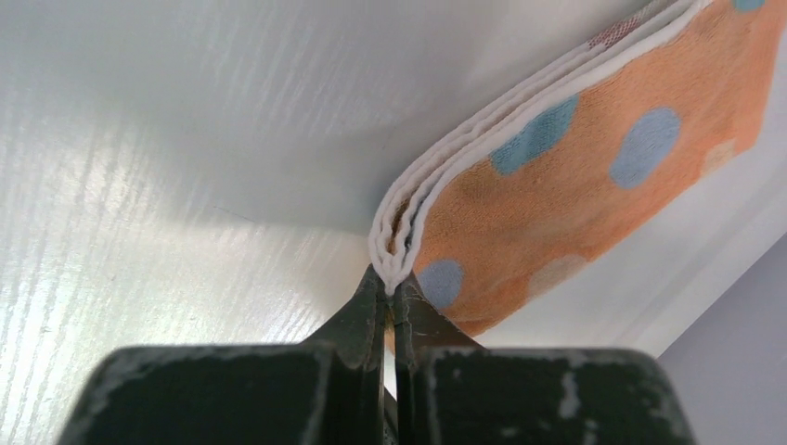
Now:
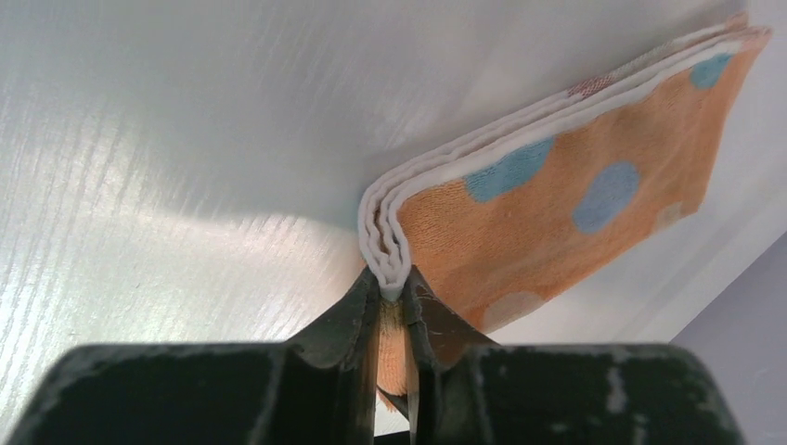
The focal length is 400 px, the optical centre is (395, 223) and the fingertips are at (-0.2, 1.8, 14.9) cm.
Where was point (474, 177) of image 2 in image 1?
[500, 152]
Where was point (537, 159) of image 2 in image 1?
[562, 121]
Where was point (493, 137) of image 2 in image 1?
[513, 106]
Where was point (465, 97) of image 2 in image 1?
[476, 70]
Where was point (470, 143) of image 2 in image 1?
[489, 116]
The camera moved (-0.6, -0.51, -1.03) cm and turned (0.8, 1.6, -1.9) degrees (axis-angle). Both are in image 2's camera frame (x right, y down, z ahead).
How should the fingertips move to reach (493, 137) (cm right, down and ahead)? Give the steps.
Same point in image 1: (513, 106)
Lens distortion: small
Without the rotation = (513, 106) rotated by (-0.8, -1.6, 1.9) degrees = (504, 117)
Disparity in y = 117 - 137 = -20 px
Pixels from centre = 117 - 223 = -106 px
Depth = (focal length × move down - pixels from centre × move ahead) / disparity = (400 × (-0.51) - (-106) × (-1.03)) / (-20) = (-204 - 109.18) / (-20) = -313.18 / (-20) = 15.7 cm
Right of the camera = (x - centre x) × depth / focal length = (493 - 395) × 15.7 / 400 = 3.8 cm
Down from the camera = (y - centre y) × depth / focal length = (137 - 223) × 15.7 / 400 = -3.4 cm
From the fingertips = (right, down, depth) - fingertips = (3.8, -3.4, 15.7) - (-0.2, 1.8, 14.9) = (4.0, -5.2, 0.8) cm
Would the fingertips close on that exact spot? no
